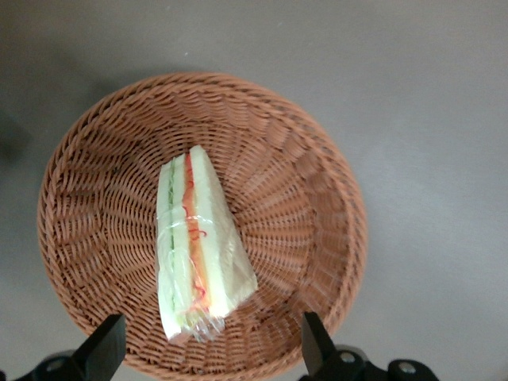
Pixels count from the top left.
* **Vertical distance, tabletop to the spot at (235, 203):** 1.5 centimeters
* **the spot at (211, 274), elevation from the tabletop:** 11.1 centimeters
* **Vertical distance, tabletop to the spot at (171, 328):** 12.7 centimeters
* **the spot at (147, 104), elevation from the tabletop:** 4.4 centimeters
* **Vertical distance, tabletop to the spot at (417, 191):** 0.0 centimeters
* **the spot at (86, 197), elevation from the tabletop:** 2.5 centimeters
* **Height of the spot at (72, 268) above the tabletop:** 3.9 centimeters
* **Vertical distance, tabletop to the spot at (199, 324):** 12.7 centimeters
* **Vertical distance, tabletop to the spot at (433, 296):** 0.0 centimeters
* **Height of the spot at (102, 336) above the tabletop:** 20.5 centimeters
